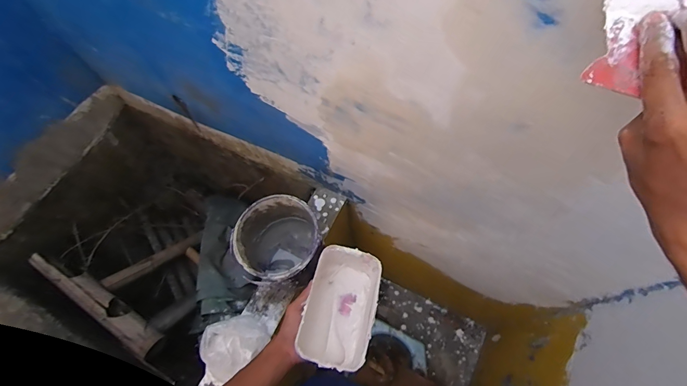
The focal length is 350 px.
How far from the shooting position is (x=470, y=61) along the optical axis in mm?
400

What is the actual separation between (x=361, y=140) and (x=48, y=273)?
1.018m

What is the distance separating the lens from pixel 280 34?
0.534 meters

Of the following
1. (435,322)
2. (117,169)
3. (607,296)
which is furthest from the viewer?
(435,322)

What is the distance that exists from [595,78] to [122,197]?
1511mm

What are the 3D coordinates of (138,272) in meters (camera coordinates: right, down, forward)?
(-0.699, 0.271, 1.193)

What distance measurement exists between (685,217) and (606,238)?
1.468 ft

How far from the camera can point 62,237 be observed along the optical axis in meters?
1.181

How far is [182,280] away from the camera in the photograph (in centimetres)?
133.6

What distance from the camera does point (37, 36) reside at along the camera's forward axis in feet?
3.157

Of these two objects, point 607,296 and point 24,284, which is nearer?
point 607,296

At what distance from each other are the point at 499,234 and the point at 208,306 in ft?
2.871

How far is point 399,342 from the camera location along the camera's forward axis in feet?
4.979

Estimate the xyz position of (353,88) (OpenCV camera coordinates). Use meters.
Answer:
(0.015, -0.165, 0.554)

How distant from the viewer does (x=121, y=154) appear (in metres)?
1.281

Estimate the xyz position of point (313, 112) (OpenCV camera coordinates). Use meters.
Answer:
(-0.059, -0.156, 0.679)

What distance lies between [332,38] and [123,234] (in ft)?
4.212

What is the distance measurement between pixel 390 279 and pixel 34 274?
4.187 feet

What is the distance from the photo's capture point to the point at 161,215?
145.9 centimetres

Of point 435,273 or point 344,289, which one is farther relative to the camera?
point 435,273

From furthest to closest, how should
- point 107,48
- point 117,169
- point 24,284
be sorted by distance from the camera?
point 117,169
point 24,284
point 107,48

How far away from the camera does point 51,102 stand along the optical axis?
1.019 metres

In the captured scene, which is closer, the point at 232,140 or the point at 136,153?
the point at 232,140
